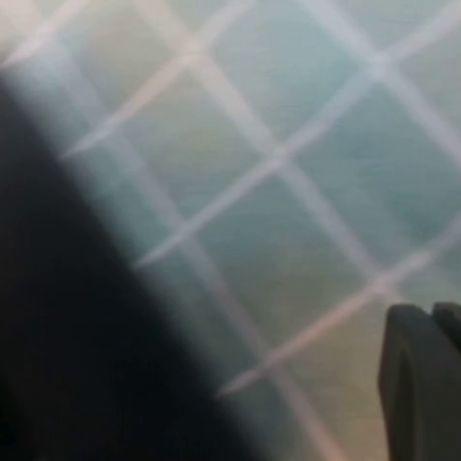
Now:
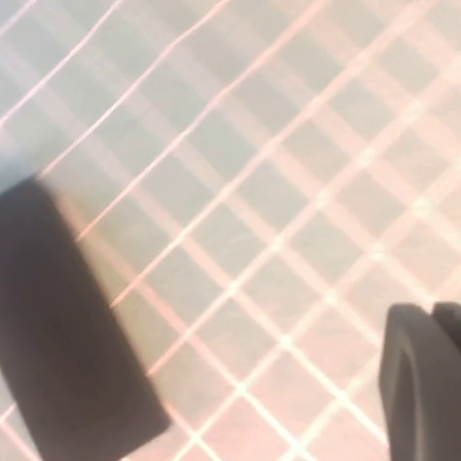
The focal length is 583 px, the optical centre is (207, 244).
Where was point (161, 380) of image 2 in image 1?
out of view
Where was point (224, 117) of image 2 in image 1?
[398, 99]
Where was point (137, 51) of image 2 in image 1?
out of view
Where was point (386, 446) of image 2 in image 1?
on the gripper
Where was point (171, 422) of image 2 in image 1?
out of view
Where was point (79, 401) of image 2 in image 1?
out of view
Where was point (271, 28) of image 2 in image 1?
out of view
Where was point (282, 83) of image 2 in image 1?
out of view
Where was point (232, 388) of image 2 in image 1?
out of view
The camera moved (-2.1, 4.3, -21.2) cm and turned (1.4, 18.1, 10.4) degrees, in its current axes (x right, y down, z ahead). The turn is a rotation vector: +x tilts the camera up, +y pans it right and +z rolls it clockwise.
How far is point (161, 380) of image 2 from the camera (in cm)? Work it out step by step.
In image 1: out of view, so can't triangulate
Depth by eye ≈ 39.0 cm
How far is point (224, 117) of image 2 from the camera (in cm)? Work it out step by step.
In image 1: (398, 99)
Lens distortion: small
Corrected for the turn = (398, 99) rotated by (-1.4, -18.1, -10.4) degrees = (182, 106)
Parallax in x = 182 − 224 = -42 px
Pixels from centre = 182 − 207 = -25 px
Depth = (focal length × move right − pixels from centre × move ahead) ÷ parallax = (583 × (-2.1) − (-25) × (-21.2)) ÷ (-42) = (-1224.3 − 530) ÷ (-42) = -1754.3 ÷ (-42) = 41.8 cm
